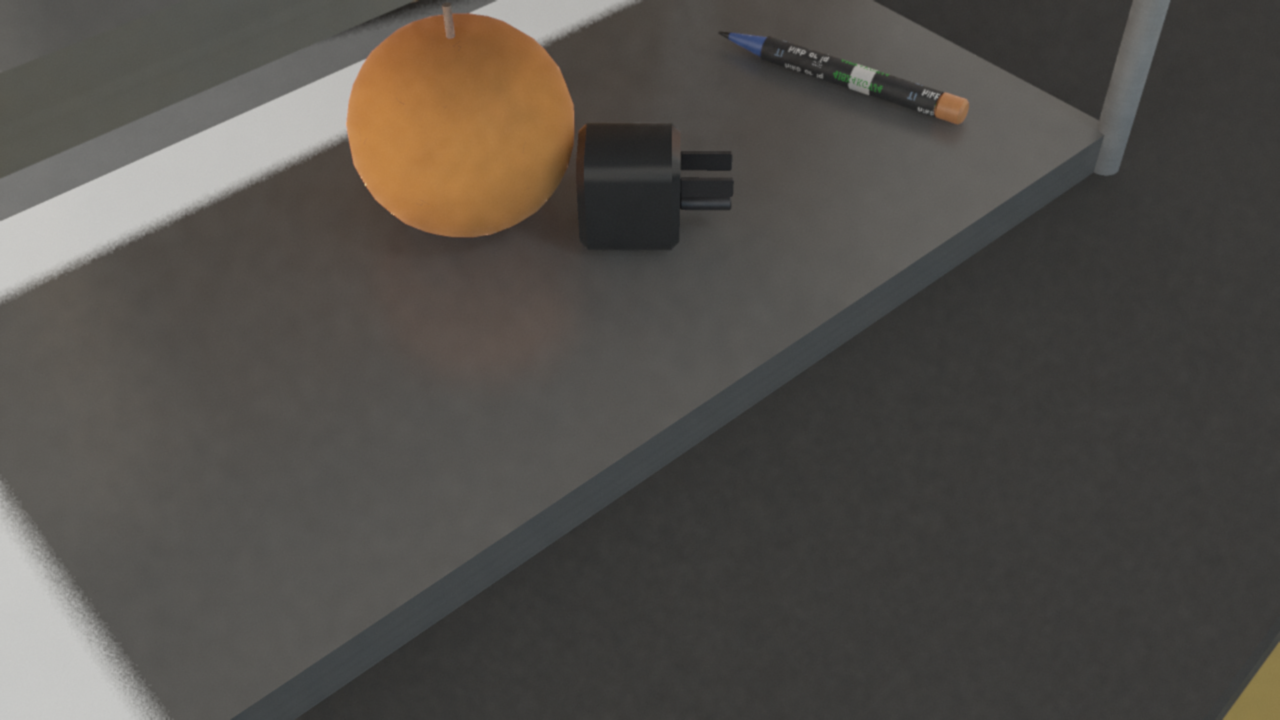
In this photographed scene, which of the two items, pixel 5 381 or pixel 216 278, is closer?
pixel 5 381

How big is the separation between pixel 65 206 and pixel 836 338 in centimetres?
24.9

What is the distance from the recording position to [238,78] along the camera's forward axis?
514 mm

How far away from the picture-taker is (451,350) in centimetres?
39.1

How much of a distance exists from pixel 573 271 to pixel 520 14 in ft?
0.482

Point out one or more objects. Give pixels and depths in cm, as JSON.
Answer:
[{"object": "pen", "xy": [855, 76], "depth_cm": 47.1}]

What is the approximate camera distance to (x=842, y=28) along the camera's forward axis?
0.506 m

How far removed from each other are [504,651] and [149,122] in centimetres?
26.6

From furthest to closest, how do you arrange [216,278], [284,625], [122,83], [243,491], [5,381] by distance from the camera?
[216,278] → [5,381] → [243,491] → [284,625] → [122,83]

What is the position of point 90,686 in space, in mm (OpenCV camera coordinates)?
(-127, 76, 315)

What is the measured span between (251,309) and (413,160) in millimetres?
69

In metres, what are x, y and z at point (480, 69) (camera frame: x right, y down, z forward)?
(-0.045, -0.082, 0.383)

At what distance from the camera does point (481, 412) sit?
1.226 feet

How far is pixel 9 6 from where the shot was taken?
20.2 cm

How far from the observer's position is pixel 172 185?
17.50 inches

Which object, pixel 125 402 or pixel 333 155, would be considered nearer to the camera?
pixel 125 402

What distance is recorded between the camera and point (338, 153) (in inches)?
17.94

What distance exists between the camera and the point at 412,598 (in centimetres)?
33.2
